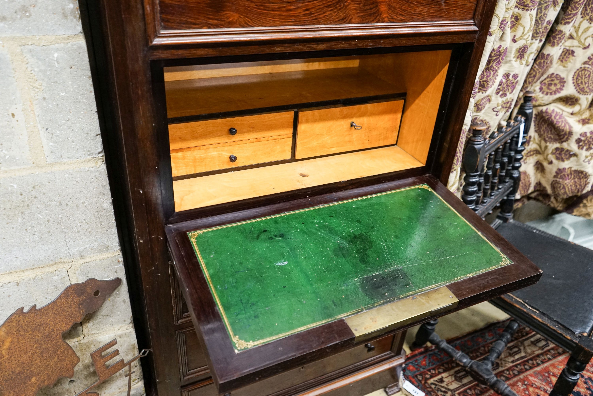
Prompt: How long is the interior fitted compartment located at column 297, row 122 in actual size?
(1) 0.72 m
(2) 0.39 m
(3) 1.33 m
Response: 1

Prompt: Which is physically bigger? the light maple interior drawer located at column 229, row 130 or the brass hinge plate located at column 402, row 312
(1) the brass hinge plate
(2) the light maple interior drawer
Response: 2

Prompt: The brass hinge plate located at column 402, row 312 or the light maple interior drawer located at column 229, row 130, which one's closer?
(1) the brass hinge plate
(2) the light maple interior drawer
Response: 1

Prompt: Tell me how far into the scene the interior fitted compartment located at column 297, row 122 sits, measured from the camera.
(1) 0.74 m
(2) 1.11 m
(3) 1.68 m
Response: 3

